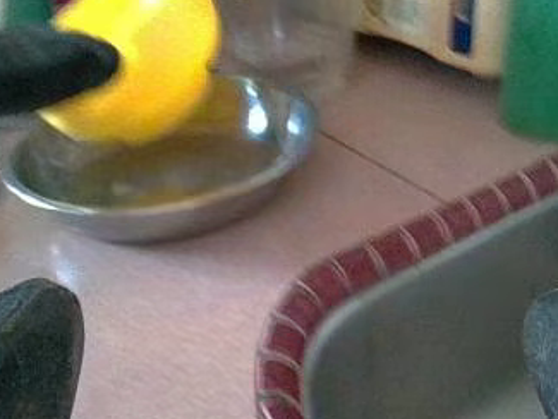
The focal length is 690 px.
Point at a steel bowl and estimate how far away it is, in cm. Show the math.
Location: (182, 184)
Edges: (31, 204), (315, 124)
Size in pixels = sqrt((315 - 31)**2 + (204 - 124)**2) = 295 px
Actual size ~ 14.3 cm
Depth = focal length * actual size / size in pixels = 690 * 14.3 / 295 = 33.4 cm
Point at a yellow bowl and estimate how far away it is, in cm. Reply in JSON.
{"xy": [148, 4], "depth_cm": 30.8}
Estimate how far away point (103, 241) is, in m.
0.335
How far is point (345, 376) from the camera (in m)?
0.302
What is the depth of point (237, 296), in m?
0.287
